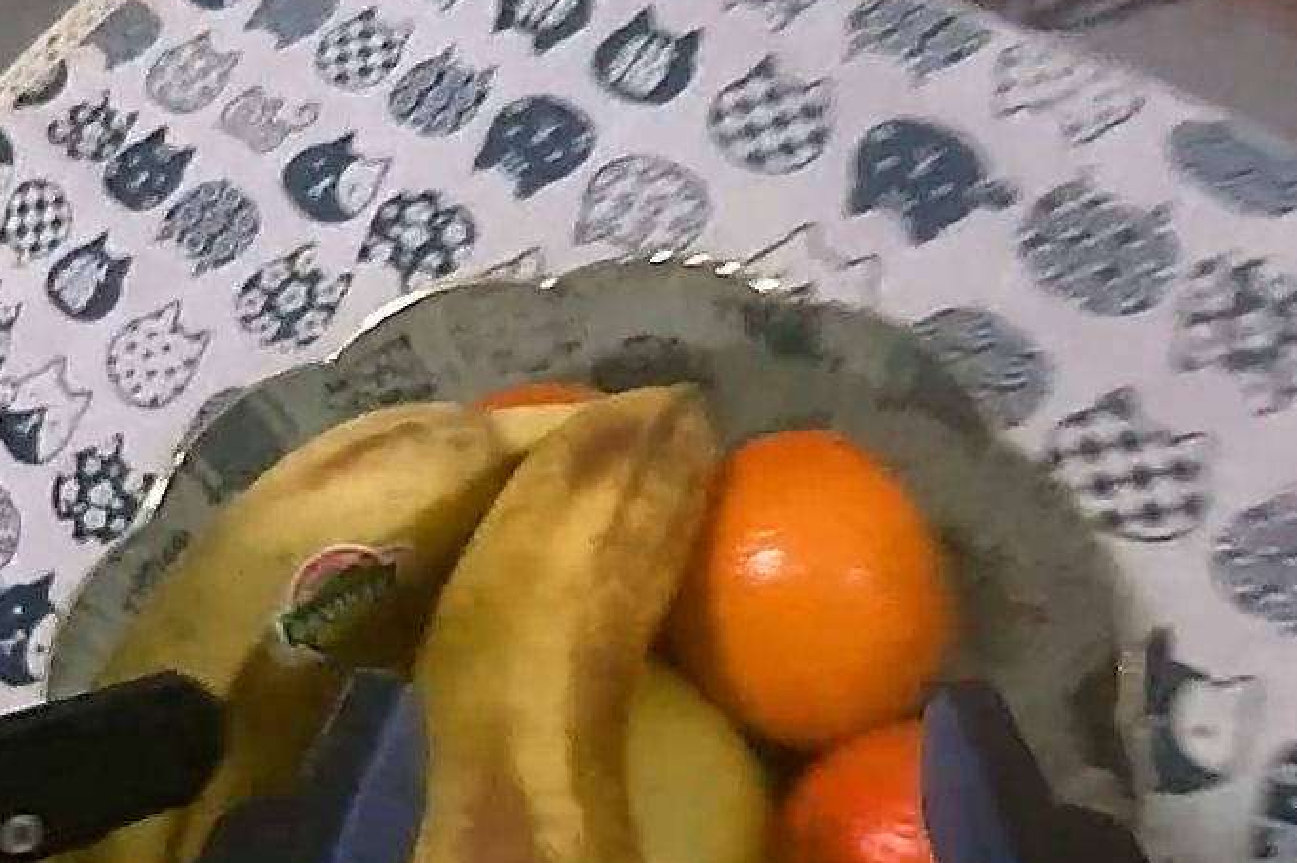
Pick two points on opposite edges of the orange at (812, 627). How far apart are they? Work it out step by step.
Real size ≈ 5.8 cm
Edges: (774, 742), (869, 457)
Size in pixels = √((869 − 774)² + (742 − 457)²) = 300 px
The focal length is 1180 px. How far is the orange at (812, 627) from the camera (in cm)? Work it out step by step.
Distance from the camera = focal length × real size ÷ size in pixels = 1180 × 5.8 ÷ 300 = 22.8 cm
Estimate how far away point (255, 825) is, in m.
0.09
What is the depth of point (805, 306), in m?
0.26
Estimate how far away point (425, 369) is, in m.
0.29
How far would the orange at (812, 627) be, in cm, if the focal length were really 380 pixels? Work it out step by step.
Distance from the camera = focal length × real size ÷ size in pixels = 380 × 5.8 ÷ 300 = 7.3 cm
